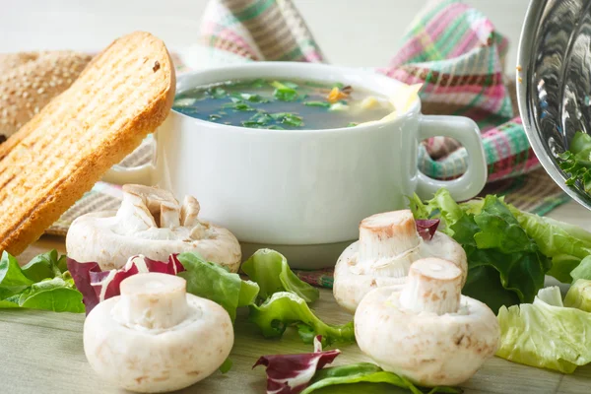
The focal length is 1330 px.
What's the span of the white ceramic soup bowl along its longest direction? 14.7 cm
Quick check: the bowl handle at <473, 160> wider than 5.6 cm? nope
